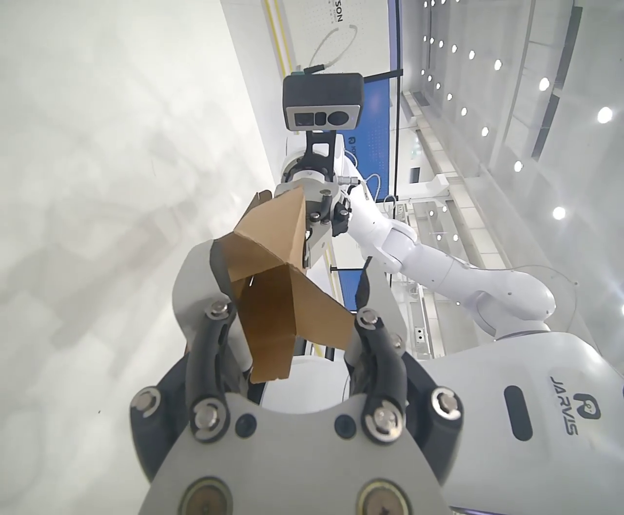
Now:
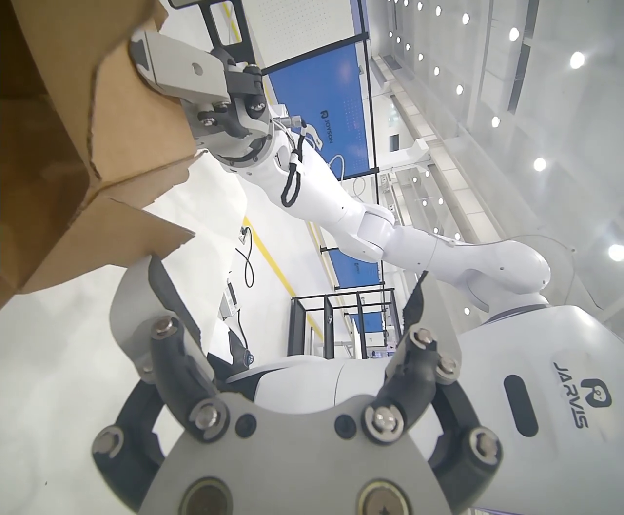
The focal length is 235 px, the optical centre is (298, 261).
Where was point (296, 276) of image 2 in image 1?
hidden
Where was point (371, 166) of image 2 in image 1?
[391, 194]
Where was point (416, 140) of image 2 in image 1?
[437, 175]
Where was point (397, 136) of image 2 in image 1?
[417, 169]
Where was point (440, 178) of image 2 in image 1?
[458, 215]
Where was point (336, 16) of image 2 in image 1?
[373, 51]
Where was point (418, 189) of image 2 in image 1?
[434, 223]
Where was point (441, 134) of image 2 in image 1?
[462, 172]
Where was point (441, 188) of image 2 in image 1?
[457, 225]
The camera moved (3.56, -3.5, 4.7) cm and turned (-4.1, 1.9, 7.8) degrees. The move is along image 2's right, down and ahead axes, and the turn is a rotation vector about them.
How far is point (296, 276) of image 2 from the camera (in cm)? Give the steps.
Same point in image 1: hidden, so can't triangulate
Depth by eye ≈ 291.2 cm
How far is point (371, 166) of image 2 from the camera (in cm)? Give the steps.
Same point in image 1: (391, 194)
Lens distortion: small
Without the rotation = (391, 194) rotated by (4.1, -1.9, -7.8) degrees = (373, 165)
Parallax in x = 373 - 371 = 2 px, too small to triangulate
Depth by eye ≈ 329.1 cm
